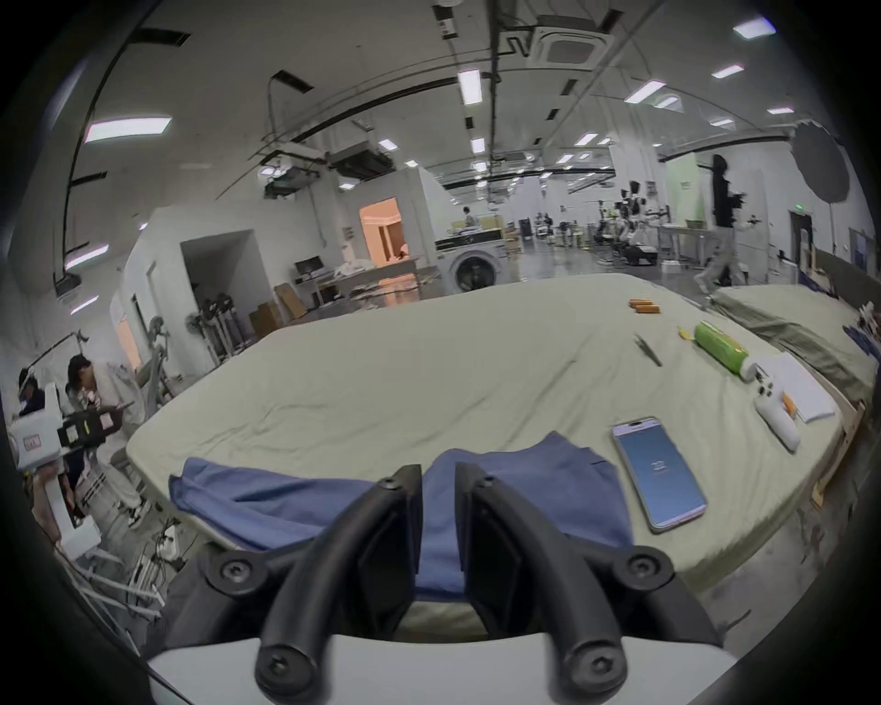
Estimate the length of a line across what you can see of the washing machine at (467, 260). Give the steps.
True size ≈ 59.6 cm
Edge pixels: (438, 267), (506, 252)
Size in pixels = √((506 − 438)² + (267 − 252)²) = 70 px
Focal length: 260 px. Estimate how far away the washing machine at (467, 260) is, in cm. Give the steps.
Depth = focal length × true size ÷ size in pixels = 260 × 59.6 ÷ 70 = 221.4 cm
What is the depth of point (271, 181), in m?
4.61
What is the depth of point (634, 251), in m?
3.50
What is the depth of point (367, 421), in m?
0.44
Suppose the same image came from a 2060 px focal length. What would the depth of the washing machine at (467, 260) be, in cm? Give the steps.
Depth = focal length × true size ÷ size in pixels = 2060 × 59.6 ÷ 70 = 1753.9 cm
